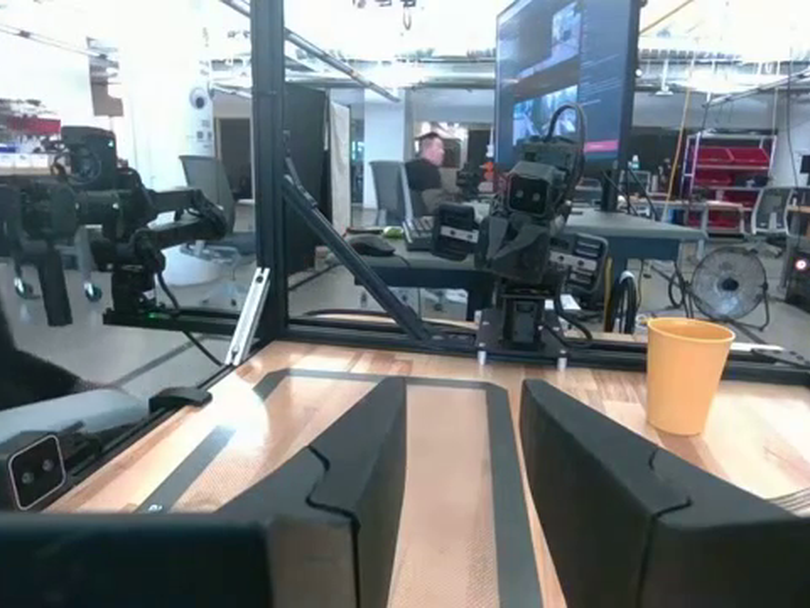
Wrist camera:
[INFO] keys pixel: not in frame
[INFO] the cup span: 12.1 centimetres
